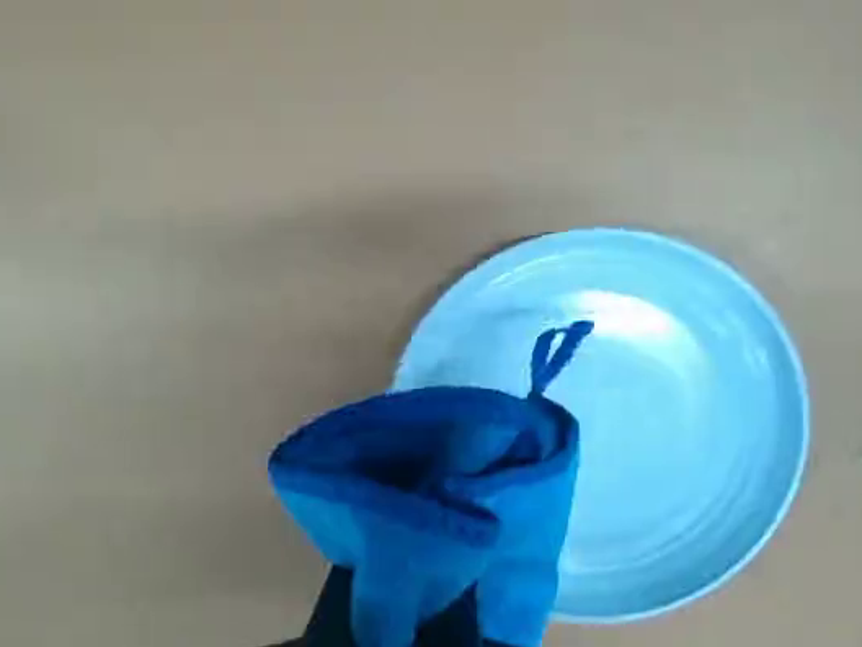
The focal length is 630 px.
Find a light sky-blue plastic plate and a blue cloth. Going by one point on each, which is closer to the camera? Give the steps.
Light sky-blue plastic plate: at (686, 389), depth ≈ 31.0 cm
Blue cloth: at (384, 463), depth ≈ 14.9 cm
Compare the depths: 14.9 < 31.0
Answer: blue cloth
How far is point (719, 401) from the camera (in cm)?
30.8
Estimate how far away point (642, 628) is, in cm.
35.0
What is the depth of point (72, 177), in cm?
32.4
